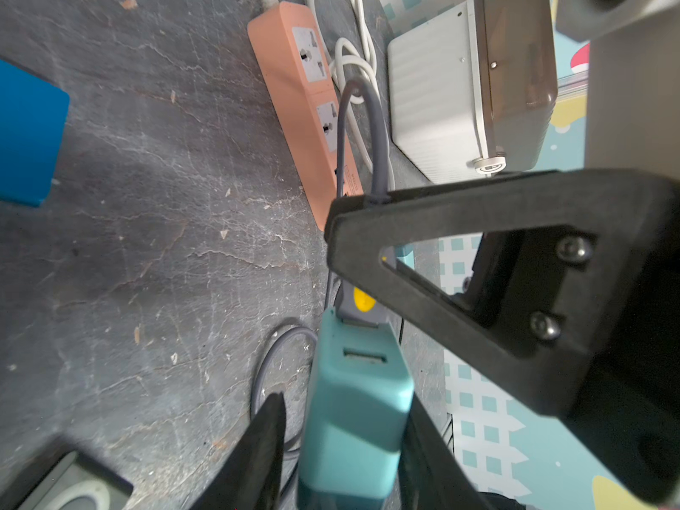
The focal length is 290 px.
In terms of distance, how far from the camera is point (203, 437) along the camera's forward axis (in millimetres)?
150

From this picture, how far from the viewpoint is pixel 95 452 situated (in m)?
0.110

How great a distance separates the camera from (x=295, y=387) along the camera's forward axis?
0.214 metres

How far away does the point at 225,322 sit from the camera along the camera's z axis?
0.165 m

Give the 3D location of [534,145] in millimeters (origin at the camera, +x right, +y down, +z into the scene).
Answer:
(319, -169, 468)

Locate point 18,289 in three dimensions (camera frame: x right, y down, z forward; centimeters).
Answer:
(-10.8, 1.1, 9.4)

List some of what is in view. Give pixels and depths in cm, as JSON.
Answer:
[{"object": "teal charger", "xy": [358, 398], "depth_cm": 7.1}]

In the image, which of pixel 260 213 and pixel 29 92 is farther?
pixel 260 213

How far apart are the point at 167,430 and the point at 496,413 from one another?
74.7cm

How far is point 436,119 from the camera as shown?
416mm

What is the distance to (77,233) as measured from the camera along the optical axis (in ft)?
0.357

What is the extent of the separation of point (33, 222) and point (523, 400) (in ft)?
0.560

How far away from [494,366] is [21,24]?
0.632 feet

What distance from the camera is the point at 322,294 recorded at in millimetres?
254

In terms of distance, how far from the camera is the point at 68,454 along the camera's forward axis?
10.0 centimetres

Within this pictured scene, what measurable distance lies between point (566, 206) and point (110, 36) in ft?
0.599

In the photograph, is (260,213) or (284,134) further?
(284,134)

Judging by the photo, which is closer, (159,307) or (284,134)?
(159,307)
